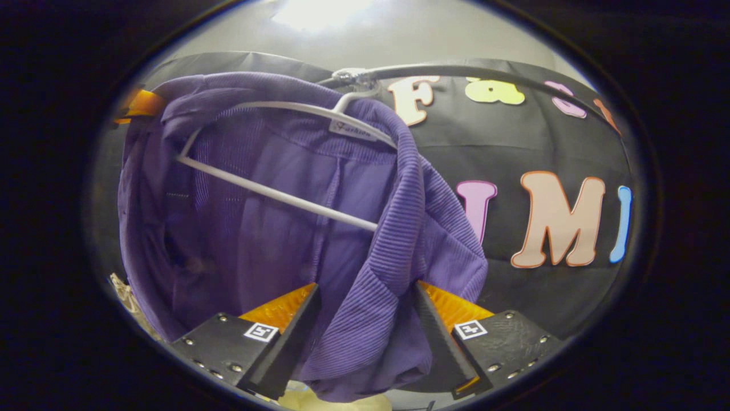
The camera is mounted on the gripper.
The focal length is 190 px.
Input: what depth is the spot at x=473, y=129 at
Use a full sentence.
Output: The camera sees the spot at x=473, y=129 at a depth of 463 mm.
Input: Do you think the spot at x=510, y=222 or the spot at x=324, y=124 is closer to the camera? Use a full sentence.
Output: Of the two, the spot at x=510, y=222 and the spot at x=324, y=124, the one nearest the camera is the spot at x=324, y=124.
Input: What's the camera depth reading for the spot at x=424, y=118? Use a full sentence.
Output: Measured from the camera, the spot at x=424, y=118 is 599 mm away.
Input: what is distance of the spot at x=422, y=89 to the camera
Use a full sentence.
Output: By my estimate, the spot at x=422, y=89 is 614 mm from the camera.
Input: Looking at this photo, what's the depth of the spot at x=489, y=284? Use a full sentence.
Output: The distance from the camera to the spot at x=489, y=284 is 397 mm.
